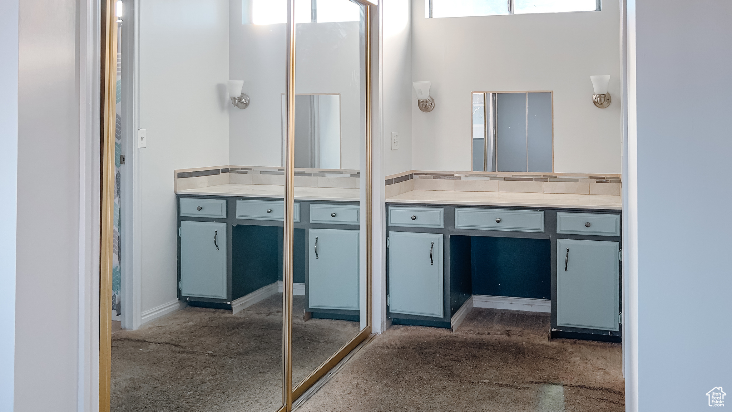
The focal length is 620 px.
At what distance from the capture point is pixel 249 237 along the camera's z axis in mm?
2281

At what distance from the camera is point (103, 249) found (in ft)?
5.16

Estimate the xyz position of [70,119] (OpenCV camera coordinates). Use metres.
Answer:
(-0.70, -0.20, 1.45)

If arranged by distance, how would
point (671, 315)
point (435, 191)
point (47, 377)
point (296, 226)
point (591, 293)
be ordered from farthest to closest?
point (435, 191) → point (591, 293) → point (296, 226) → point (671, 315) → point (47, 377)

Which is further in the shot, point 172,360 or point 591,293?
point 591,293

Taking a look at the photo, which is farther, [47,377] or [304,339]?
[304,339]

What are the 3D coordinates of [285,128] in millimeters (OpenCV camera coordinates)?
(-326, -313, 2486)

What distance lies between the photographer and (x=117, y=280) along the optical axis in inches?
63.6

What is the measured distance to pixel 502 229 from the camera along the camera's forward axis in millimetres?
3488

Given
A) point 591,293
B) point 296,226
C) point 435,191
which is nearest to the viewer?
point 296,226

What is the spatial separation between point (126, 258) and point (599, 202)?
105 inches

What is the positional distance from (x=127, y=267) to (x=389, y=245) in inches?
84.3

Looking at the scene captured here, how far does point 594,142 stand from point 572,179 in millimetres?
263

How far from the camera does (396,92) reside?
3873 mm

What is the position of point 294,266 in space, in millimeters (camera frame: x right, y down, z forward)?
(-305, 261, 2645)

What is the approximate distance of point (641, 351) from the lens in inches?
69.2

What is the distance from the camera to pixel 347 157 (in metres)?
3.17

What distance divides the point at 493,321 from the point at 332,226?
4.73ft

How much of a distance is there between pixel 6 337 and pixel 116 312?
1.05ft

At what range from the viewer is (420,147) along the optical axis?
4.25 m

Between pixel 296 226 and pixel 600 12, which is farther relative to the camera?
pixel 600 12

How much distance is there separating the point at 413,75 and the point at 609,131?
4.34 feet

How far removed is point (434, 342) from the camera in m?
3.45
